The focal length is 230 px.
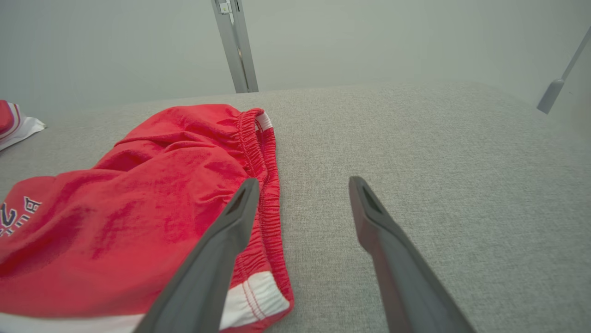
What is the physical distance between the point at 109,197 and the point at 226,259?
6.11 inches

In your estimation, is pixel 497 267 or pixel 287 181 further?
pixel 287 181

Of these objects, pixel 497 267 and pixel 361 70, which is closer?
pixel 497 267

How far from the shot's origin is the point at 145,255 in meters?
0.153

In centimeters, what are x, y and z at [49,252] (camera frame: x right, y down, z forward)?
(-18.1, 6.4, 15.9)

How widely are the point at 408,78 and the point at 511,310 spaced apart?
2.266ft

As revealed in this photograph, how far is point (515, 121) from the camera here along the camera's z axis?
27.8 cm

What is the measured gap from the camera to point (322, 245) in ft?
0.557

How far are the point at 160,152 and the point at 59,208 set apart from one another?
87 millimetres

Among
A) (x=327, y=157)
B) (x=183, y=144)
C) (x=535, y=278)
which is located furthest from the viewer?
(x=327, y=157)

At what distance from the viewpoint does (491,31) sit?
0.593 meters

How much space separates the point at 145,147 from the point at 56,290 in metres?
0.129

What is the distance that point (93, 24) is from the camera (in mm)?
613

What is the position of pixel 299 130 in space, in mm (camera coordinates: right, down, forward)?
(6, -44, 285)

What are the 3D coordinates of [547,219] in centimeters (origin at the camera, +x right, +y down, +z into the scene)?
(19.9, 4.2, 17.0)

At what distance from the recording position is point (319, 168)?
0.229 meters

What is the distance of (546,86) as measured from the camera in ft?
2.215

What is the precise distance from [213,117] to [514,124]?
14.23 inches

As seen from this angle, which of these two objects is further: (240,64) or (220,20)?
(240,64)

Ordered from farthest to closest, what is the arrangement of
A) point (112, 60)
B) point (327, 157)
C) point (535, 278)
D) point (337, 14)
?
1. point (112, 60)
2. point (337, 14)
3. point (327, 157)
4. point (535, 278)

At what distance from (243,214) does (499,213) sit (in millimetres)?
205

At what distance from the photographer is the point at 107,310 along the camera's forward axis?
13.4cm

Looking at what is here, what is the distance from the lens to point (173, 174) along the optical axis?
0.622 ft
